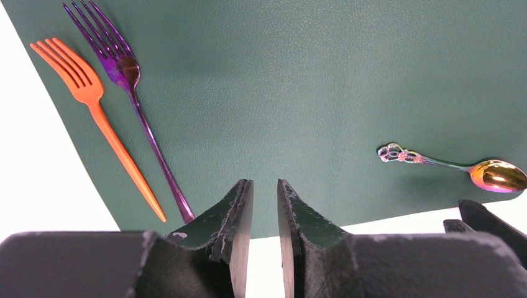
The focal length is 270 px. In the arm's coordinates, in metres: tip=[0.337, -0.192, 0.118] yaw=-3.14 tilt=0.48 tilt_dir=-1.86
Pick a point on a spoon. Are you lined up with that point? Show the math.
Spoon: pixel (496, 176)
Spot straight below the gripper: (254, 147)
Gap right in the image ≈ 0.212 m
Gap up in the image ≈ -0.036 m
Image right, in the arm's axes = (cos(yaw), sin(yaw)) = (cos(-3.14), sin(-3.14)) = (-1.000, -0.002)
Image up, in the arm's axes = (-sin(yaw), cos(yaw)) = (0.002, -1.000)
Move = gap right × image right + gap up × image up = 0.212 × (-1.000, -0.002) + (-0.036) × (0.002, -1.000) = (-0.212, 0.036) m
Goal = tip + move = (0.337, -0.192) + (-0.212, 0.036) = (0.125, -0.156) m
Distance to move = √((-0.212)² + 0.036²) = 0.215 m
Lined up (within 0.02 m)? 0.215 ≥ 0.02, so no
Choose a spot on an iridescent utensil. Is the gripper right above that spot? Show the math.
Iridescent utensil: pixel (110, 46)
Spot straight below the gripper: (254, 147)
Gap right in the image ≈ -0.081 m
Gap up in the image ≈ 0.070 m
Image right, in the arm's axes = (cos(yaw), sin(yaw)) = (cos(-3.14), sin(-3.14)) = (-1.000, -0.002)
Image up, in the arm's axes = (-sin(yaw), cos(yaw)) = (0.002, -1.000)
Move = gap right × image right + gap up × image up = -0.081 × (-1.000, -0.002) + 0.070 × (0.002, -1.000) = (0.081, -0.070) m
Goal = tip + move = (0.337, -0.192) + (0.081, -0.070) = (0.418, -0.262) m
Distance to move = √(0.081² + (-0.070)²) = 0.107 m
Lined up (within 0.02 m)? 0.107 ≥ 0.02, so no
